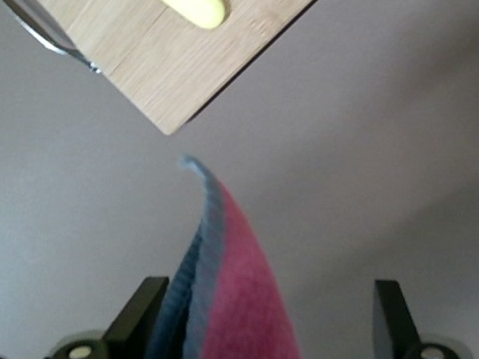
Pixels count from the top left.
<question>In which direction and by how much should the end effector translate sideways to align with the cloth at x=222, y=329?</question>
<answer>Compared with the fingertips, the cloth at x=222, y=329 sits off to the side by 1.2 cm left.</answer>
